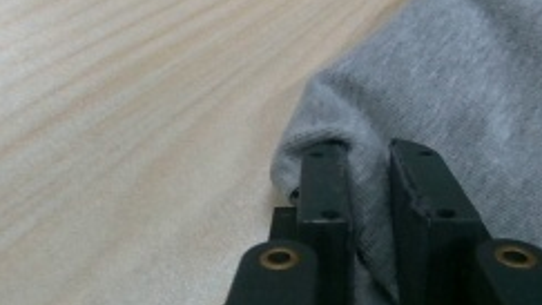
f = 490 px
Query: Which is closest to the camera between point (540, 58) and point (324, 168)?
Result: Point (324, 168)
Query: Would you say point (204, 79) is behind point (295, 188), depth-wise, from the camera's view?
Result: Yes
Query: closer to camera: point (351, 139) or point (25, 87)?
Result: Point (351, 139)
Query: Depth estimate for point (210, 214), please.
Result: 4.7 in
